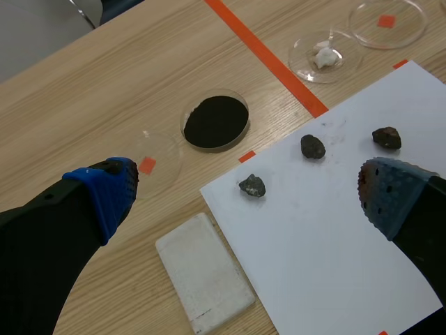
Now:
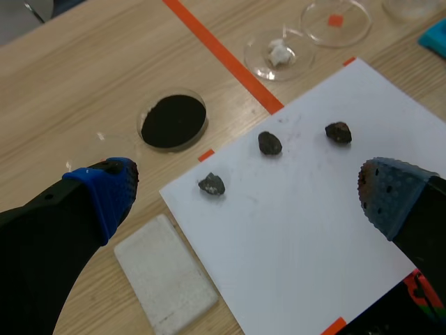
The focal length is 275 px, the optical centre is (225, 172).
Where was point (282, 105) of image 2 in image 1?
[326, 109]
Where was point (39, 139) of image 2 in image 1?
[89, 135]
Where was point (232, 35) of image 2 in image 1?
[276, 37]
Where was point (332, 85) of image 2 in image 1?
[381, 89]
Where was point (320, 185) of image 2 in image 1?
hidden
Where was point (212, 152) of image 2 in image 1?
[253, 154]
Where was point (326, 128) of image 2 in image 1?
[373, 133]
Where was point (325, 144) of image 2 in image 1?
[371, 150]
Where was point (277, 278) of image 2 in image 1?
[316, 285]
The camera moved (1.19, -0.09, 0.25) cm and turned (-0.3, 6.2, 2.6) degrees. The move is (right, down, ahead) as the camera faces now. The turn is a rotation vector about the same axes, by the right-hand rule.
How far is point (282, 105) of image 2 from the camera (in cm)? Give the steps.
Match in image 1: (326, 109)
Lens distortion: small
Corrected for the turn = (326, 109) rotated by (0.3, -6.2, -2.6) degrees = (291, 106)
Shift in x = 291 - 282 = 9 px, too small to triangulate
Depth by eye ≈ 33.1 cm
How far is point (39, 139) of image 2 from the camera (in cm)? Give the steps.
Match in image 1: (89, 135)
Lens distortion: small
Corrected for the turn = (89, 135) rotated by (0.3, -6.2, -2.6) degrees = (48, 138)
Shift in x = 48 - 39 = 9 px, too small to triangulate
Depth by eye ≈ 35.9 cm
